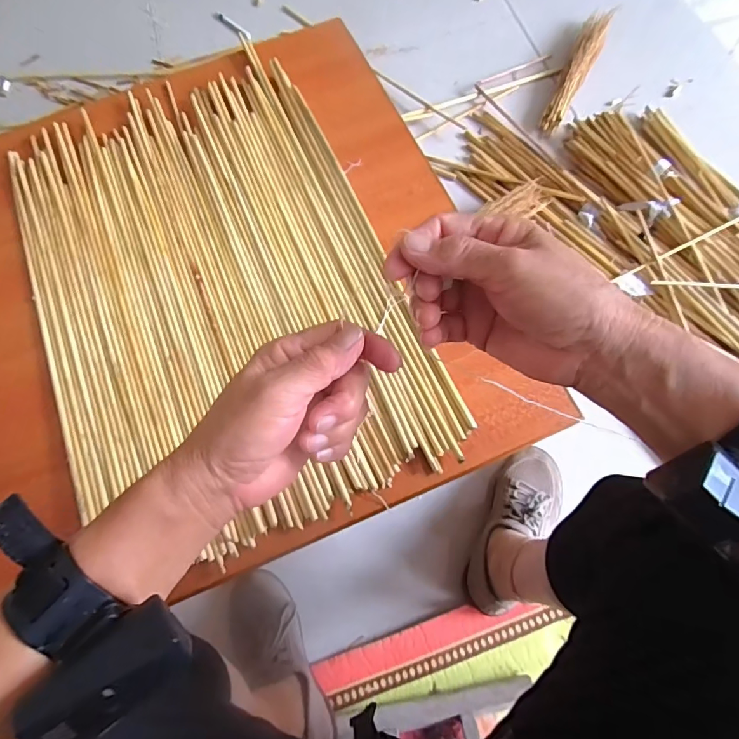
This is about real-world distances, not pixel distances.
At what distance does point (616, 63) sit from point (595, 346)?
1.092 meters

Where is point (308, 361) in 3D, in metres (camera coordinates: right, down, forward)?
(-0.034, -0.005, 0.254)

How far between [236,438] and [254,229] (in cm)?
41.5

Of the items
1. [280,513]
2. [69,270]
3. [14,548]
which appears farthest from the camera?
[69,270]

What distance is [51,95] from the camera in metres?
1.003

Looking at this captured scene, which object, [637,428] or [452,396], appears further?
[452,396]

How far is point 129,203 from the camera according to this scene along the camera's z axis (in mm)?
603

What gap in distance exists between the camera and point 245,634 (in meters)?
0.606

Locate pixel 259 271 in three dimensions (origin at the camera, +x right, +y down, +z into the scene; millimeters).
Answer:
(-137, -123, 566)

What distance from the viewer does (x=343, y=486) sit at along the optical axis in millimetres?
481

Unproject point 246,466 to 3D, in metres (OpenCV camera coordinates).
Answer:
(-0.068, 0.053, 0.251)

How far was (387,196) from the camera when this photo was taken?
2.004ft

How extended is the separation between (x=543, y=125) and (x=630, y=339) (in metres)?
0.865

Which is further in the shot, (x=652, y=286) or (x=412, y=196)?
(x=652, y=286)

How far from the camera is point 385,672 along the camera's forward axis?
640 millimetres

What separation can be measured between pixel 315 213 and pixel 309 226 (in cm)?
2.1

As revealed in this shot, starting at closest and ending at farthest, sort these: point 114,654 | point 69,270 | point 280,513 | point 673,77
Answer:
point 114,654 < point 280,513 < point 69,270 < point 673,77

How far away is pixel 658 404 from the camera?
9.14 inches

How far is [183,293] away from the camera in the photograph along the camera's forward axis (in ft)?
1.845

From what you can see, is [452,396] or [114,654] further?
[452,396]

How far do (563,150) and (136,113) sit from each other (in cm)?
77.5

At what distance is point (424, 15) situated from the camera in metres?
1.062

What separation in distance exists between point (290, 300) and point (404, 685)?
0.541 metres
